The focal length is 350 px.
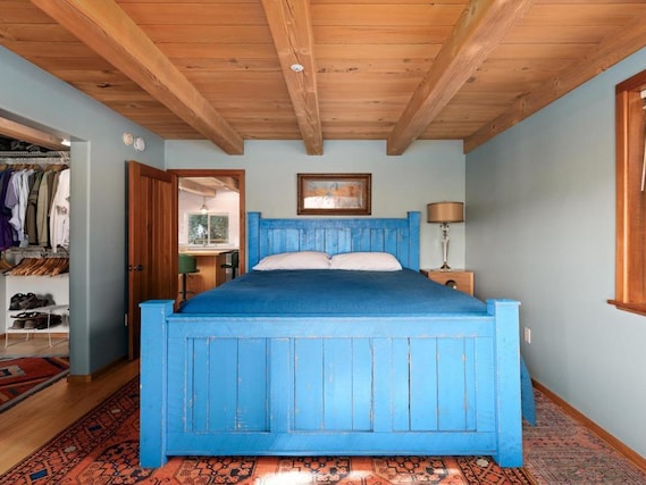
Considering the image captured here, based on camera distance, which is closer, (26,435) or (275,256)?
(26,435)

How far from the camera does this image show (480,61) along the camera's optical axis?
1808 millimetres

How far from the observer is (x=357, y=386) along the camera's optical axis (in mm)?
1714

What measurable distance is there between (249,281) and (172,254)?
5.76ft

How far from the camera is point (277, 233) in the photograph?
3941mm

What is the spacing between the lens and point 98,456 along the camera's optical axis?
6.15 ft

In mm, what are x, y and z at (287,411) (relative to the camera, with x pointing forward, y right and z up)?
(1709, -168, -814)

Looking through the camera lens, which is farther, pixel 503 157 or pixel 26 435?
pixel 503 157

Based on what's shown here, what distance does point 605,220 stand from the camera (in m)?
1.96

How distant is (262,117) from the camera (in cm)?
323

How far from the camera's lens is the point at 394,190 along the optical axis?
398cm

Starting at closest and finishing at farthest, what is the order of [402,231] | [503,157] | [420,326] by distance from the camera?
[420,326] → [503,157] → [402,231]

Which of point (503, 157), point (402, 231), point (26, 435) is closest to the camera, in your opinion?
point (26, 435)

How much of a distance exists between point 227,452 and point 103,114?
2808 millimetres

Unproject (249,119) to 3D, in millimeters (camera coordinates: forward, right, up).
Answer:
(3298, -680, 1134)

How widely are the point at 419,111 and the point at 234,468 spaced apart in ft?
8.07

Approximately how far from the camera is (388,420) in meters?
1.70

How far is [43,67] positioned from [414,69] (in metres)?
2.39

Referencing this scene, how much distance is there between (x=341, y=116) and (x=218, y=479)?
9.11 feet

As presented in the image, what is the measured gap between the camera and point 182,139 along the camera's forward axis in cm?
403

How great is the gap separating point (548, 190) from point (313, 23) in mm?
1912

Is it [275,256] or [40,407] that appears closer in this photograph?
[40,407]

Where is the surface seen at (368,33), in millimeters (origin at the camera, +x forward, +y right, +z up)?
(1857, 240, 1098)
